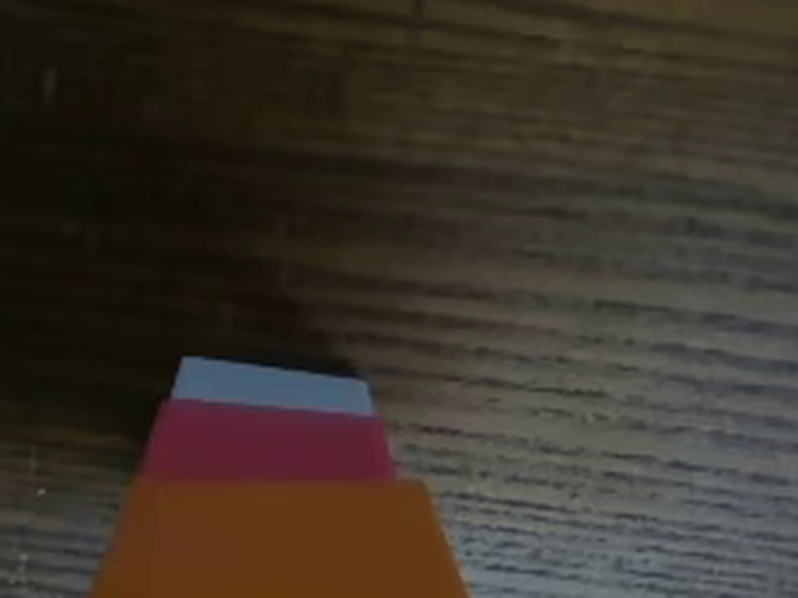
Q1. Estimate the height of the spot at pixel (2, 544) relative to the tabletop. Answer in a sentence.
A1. Measured up from the tabletop, the spot at pixel (2, 544) is at 0.0 centimetres.

